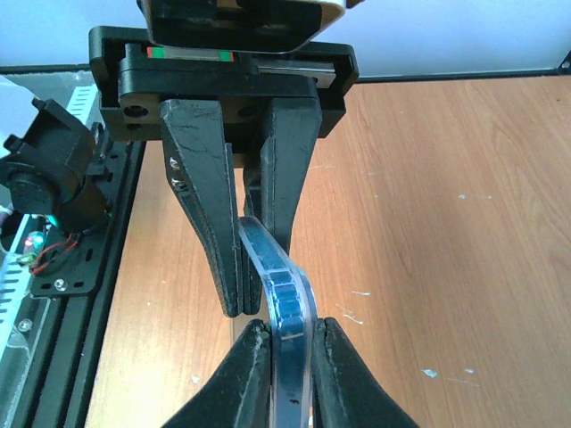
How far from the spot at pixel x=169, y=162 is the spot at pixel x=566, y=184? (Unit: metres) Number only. 0.505
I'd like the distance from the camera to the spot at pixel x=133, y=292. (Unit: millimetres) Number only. 379
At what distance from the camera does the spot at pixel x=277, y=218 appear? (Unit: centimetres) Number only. 12.9
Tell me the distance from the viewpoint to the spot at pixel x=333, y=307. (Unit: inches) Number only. 14.4
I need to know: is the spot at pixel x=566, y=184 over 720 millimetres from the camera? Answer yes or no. No
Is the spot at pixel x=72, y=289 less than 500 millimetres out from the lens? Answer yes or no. Yes
